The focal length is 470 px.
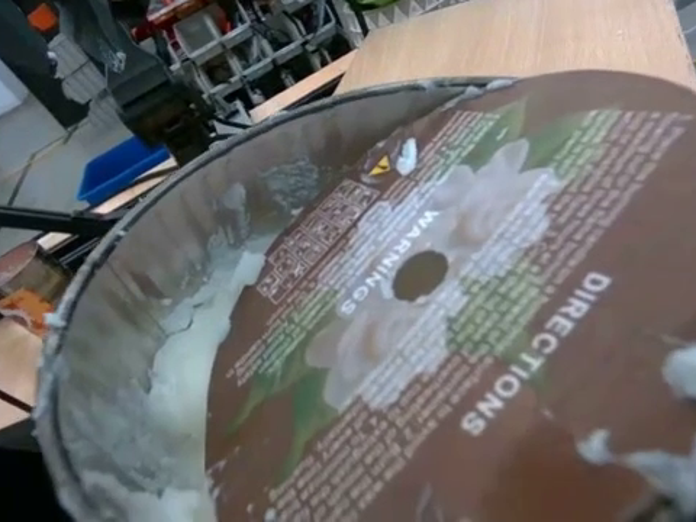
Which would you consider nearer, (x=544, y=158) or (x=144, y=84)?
(x=544, y=158)

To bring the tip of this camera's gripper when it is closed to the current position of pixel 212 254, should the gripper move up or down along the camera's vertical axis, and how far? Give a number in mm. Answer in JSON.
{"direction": "up", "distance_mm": 21}

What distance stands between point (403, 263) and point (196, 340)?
0.159ft

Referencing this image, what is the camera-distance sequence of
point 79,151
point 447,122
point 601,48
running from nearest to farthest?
1. point 447,122
2. point 601,48
3. point 79,151

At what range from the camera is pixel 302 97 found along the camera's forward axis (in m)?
0.67

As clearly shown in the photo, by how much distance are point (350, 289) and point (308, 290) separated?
11 mm

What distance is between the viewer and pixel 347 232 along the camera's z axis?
0.10m

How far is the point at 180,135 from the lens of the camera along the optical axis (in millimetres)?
586

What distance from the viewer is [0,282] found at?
1.579 feet

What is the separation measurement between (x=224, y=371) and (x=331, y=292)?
0.085ft

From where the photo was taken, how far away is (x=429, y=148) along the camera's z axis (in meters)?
0.10

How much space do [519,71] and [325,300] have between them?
0.21 m

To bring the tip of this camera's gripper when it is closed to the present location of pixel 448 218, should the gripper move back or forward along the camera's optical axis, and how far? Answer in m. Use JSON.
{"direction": "back", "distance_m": 0.023}

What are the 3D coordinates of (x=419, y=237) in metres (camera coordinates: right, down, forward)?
(0.014, -0.004, 0.087)

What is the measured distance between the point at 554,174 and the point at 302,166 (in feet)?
0.21

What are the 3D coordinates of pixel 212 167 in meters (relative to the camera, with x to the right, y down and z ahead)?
(-0.033, -0.023, 0.115)

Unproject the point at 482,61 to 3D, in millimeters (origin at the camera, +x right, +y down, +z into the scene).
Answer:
(79, -117, 269)

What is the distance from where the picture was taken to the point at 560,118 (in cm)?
8.4

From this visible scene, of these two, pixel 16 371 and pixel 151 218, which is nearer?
pixel 151 218

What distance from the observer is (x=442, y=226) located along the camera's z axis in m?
0.09

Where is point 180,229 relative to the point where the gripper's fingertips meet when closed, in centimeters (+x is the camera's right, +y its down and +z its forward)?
(-5.5, -2.6, 0.2)

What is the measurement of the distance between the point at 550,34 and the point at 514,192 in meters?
0.23

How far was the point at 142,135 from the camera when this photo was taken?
56.6cm

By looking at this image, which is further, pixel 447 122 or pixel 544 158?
pixel 447 122

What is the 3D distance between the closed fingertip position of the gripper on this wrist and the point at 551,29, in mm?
239

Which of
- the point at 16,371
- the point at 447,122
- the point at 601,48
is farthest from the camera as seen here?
the point at 16,371

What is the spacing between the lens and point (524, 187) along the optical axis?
79mm
